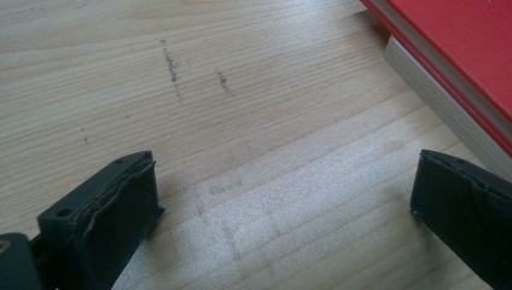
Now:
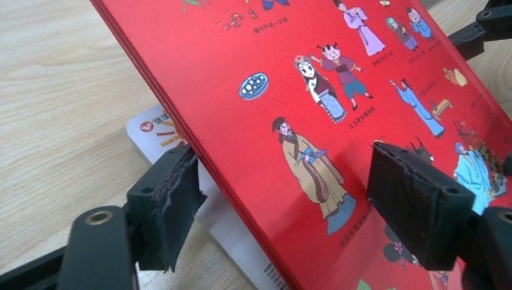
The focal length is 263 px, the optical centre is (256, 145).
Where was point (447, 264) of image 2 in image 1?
on the gripper
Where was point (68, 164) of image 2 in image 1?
[321, 68]
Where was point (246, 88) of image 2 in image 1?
out of view
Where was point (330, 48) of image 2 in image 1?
out of view
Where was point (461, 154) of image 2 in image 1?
out of view
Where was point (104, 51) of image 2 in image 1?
out of view
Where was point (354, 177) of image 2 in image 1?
moved
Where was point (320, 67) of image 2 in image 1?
out of view
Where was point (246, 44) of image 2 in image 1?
out of view
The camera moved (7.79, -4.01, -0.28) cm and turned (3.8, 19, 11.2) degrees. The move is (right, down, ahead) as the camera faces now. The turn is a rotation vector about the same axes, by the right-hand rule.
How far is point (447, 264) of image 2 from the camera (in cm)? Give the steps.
Match in image 1: it moves with the camera, so can't triangulate
Estimated depth ≈ 6.7 cm
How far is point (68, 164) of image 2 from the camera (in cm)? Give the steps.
Match in image 1: (321, 68)
Lens distortion: small
Corrected for the turn = (321, 68) rotated by (-3.8, -19, -11.2) degrees = (219, 85)
Shift in x = 219 - 68 = 151 px
Pixels from centre = 219 - 256 = -37 px
Depth = (focal length × move right - pixels from centre × move ahead) / shift = (263 × 7.79 - (-37) × (-0.28)) / 151 = (2048.77 - 10.36) / 151 = 2038.41 / 151 = 13.5 cm
